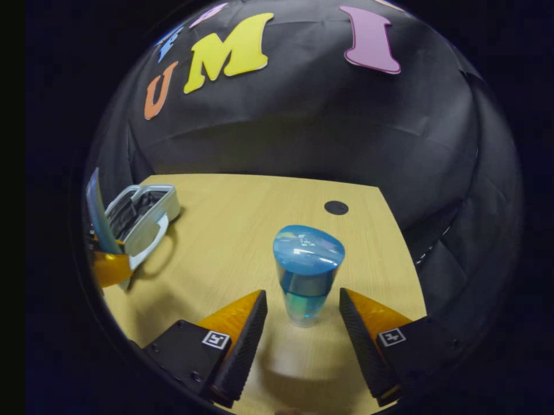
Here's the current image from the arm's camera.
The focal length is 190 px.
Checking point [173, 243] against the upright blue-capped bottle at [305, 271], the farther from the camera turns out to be point [173, 243].
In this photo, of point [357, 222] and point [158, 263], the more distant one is point [357, 222].
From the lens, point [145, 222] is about 31.3 cm away.
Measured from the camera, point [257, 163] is 62.9 cm away.
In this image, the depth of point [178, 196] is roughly 53.5 cm.
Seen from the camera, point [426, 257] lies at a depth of 67.3 cm.
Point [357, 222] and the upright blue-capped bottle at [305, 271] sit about 32.8 cm from each other.
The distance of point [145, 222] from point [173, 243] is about 8.0 cm.
